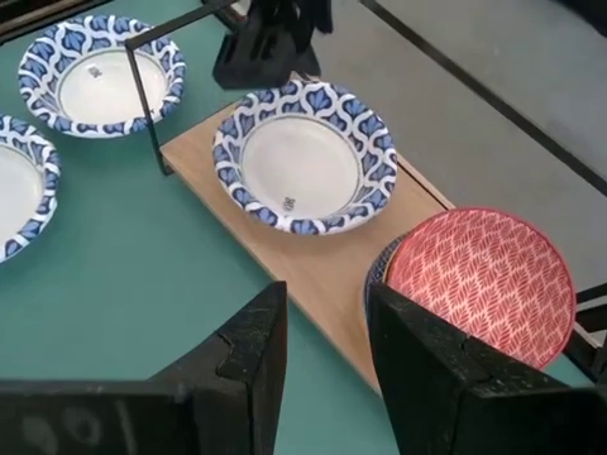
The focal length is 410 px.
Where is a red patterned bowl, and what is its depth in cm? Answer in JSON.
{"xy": [486, 281], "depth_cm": 30.1}
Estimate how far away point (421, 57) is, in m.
1.973
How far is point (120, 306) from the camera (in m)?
0.420
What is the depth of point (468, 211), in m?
0.302
